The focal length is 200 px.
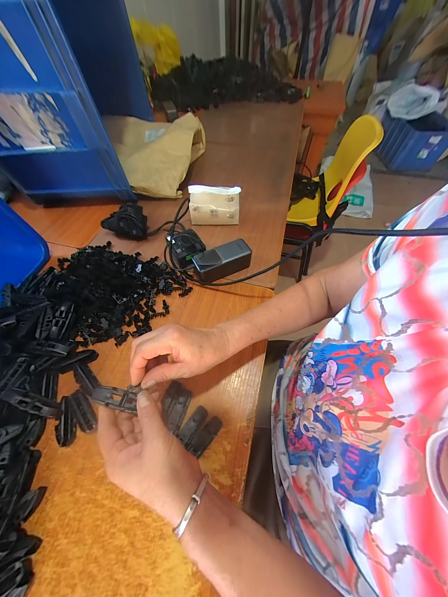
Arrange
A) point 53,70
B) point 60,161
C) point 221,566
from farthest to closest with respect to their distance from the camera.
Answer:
1. point 60,161
2. point 53,70
3. point 221,566

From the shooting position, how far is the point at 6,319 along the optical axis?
367mm

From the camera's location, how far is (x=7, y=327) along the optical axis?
365mm

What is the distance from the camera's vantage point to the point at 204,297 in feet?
1.432

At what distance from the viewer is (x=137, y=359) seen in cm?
23.6

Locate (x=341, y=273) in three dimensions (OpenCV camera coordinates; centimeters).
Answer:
(17.2, -3.6, 28.7)

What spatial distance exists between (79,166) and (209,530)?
29.91 inches

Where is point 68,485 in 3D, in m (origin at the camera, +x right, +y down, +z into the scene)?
(-0.223, 0.270, 0.284)

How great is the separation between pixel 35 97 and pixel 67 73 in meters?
0.101

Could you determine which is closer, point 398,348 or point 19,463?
point 398,348

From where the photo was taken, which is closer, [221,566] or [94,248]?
[221,566]

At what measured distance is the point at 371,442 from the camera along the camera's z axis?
7.31 inches

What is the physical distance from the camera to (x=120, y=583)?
0.776 feet

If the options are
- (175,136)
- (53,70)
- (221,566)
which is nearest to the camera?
(221,566)

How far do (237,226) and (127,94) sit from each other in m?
0.872

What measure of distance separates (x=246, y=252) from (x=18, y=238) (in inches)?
22.63

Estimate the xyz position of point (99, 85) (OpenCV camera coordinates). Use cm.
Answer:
(-52.9, -90.4, 83.6)

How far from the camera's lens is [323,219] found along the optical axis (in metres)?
0.848

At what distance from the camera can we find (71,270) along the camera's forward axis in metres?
0.454

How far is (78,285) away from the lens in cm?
41.1

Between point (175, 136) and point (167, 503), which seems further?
point (175, 136)

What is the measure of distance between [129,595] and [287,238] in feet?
3.303

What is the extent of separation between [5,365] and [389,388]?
1.772 ft
